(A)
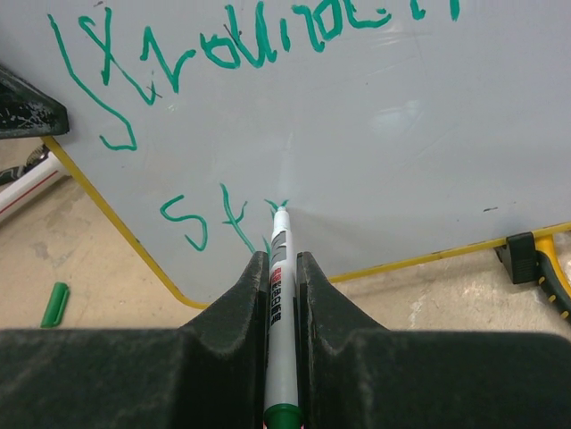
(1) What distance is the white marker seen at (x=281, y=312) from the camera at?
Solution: 11 cm.
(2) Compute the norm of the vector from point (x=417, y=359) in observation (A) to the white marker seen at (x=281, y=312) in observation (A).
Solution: 8 cm.
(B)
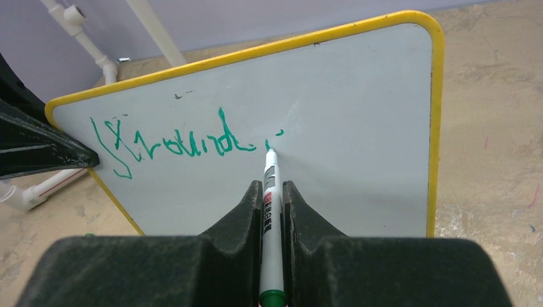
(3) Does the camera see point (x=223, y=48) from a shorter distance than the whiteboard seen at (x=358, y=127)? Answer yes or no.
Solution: No.
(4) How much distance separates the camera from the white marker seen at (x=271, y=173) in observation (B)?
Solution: 16 cm.
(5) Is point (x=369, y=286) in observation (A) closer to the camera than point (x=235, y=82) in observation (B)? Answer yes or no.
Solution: No.
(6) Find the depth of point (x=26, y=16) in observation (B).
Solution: 64 cm.
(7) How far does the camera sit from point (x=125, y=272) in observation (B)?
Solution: 3 cm.
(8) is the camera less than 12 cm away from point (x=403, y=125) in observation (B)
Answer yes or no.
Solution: No.
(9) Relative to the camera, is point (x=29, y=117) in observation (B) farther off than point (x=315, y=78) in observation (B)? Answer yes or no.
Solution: Yes.
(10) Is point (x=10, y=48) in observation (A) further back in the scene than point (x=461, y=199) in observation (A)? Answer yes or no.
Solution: No.
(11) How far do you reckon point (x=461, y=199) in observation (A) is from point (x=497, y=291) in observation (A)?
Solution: 7 cm.
